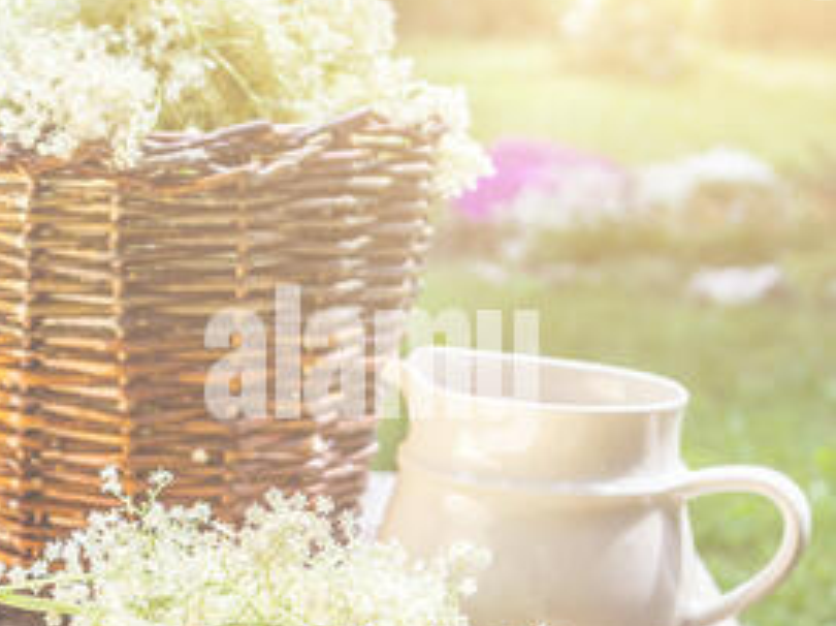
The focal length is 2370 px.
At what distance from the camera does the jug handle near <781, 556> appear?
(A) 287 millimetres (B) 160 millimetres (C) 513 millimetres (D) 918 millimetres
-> (D) 918 millimetres
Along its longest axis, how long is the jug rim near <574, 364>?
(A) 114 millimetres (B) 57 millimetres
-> (A) 114 millimetres
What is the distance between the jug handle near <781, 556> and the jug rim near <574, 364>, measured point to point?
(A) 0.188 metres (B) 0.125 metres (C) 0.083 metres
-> (B) 0.125 metres
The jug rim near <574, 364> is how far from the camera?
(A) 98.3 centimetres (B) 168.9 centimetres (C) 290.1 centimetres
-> (A) 98.3 centimetres
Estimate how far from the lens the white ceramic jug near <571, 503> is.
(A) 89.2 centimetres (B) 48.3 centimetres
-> (A) 89.2 centimetres
